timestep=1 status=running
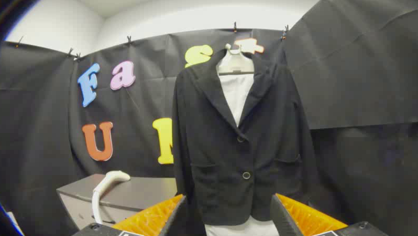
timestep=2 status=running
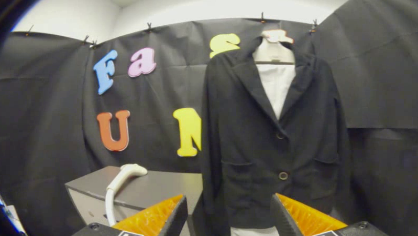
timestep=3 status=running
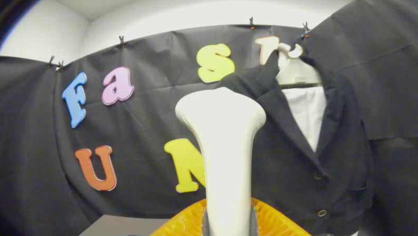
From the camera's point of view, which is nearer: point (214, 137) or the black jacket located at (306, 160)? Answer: Point (214, 137)
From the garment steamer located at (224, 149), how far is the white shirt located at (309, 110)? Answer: Approximately 31.6 cm
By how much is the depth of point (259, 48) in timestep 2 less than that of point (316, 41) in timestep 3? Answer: 27.1 cm
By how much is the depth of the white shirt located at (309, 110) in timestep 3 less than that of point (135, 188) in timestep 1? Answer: 22.7 cm
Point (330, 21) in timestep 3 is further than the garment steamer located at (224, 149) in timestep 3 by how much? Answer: Approximately 45.7 cm
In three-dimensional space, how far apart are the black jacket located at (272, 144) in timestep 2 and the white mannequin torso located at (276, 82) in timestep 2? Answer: Approximately 20.5 cm
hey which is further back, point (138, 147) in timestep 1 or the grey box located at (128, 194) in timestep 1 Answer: Point (138, 147) in timestep 1
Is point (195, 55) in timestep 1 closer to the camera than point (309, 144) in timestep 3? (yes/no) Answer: No
